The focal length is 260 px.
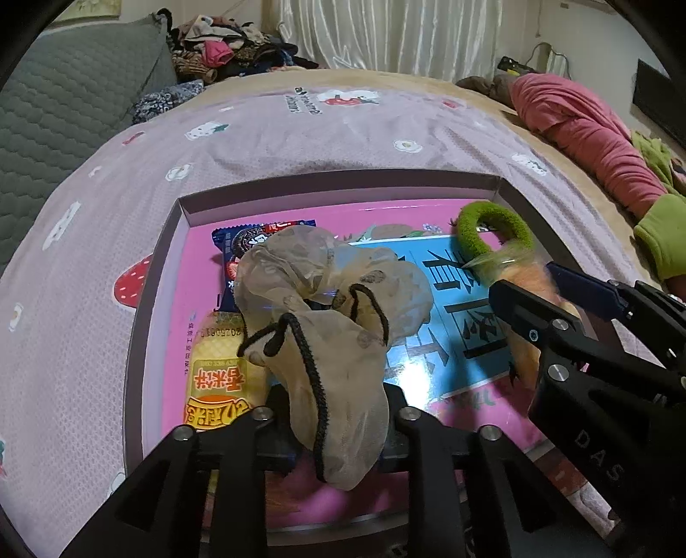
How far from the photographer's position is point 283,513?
0.287 ft

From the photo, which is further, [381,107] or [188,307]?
[381,107]

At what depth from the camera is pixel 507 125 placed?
50.6 centimetres

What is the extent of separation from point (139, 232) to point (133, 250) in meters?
0.023

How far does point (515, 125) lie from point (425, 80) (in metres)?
0.640

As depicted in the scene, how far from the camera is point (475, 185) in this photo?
0.718 ft

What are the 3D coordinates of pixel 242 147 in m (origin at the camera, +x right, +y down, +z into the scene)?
(-0.115, -0.176, 0.269)

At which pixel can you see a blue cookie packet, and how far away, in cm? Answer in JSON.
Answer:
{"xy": [240, 241], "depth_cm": 15.3}

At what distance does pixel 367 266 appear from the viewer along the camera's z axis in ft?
0.348

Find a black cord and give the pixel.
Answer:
(305, 352)

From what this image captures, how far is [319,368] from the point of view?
0.241ft

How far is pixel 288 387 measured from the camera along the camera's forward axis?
0.080 metres

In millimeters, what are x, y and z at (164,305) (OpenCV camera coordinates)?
(-110, 7, 141)

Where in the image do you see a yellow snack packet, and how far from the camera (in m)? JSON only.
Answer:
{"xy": [215, 386], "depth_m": 0.100}

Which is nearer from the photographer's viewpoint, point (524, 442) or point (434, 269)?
point (524, 442)

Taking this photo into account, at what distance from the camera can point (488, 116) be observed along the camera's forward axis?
46.0 centimetres

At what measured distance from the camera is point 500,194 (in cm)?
22.0

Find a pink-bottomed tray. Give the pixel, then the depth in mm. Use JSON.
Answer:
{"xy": [343, 178], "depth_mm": 200}

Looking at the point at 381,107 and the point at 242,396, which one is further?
the point at 381,107

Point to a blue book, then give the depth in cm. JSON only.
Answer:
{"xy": [450, 326], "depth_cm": 14.9}

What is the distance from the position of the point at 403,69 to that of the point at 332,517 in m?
2.705

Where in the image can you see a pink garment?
(592, 137)

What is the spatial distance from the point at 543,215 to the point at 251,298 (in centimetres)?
30.8
